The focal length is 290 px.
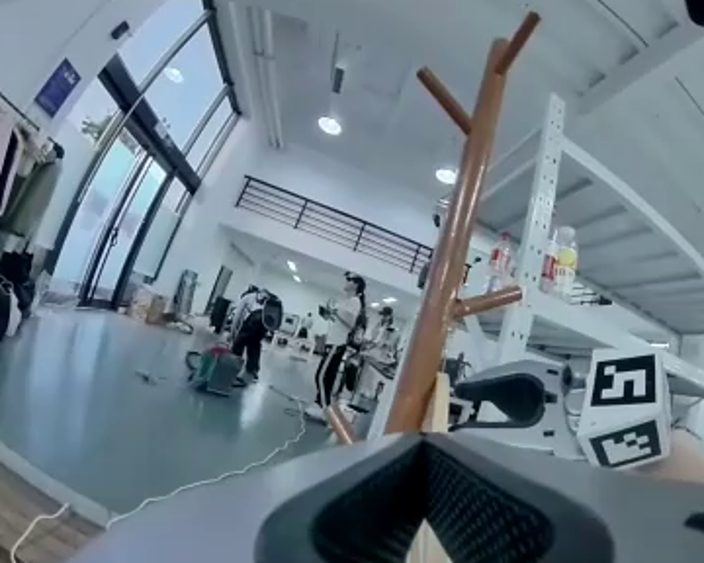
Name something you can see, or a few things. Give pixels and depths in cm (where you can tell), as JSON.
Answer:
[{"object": "brown wooden coat rack", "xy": [452, 239], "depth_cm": 25.2}, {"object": "white cable", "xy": [165, 497]}, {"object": "glossy floor", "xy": [51, 403]}]

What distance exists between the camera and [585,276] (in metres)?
1.132

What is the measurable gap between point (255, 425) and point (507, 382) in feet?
8.159

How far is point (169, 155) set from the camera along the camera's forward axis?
3.716 meters

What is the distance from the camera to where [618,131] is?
1239 millimetres

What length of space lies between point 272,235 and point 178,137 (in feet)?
7.561

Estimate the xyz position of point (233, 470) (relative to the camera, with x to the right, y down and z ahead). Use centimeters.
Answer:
(-73.5, 107.3, 154.8)

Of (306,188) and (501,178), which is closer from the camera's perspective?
(501,178)

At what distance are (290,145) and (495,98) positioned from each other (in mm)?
6317

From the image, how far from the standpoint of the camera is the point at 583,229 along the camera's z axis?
0.817m

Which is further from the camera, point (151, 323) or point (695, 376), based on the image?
point (151, 323)

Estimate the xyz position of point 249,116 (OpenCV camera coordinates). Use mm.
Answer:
(-1941, -2948, 5055)

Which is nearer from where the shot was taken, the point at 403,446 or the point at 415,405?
the point at 403,446

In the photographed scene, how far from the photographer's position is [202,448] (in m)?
1.678

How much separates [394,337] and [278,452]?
3.123 m

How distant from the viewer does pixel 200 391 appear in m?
2.627

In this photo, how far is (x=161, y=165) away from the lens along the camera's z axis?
377.2 centimetres

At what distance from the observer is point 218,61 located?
373.8 cm
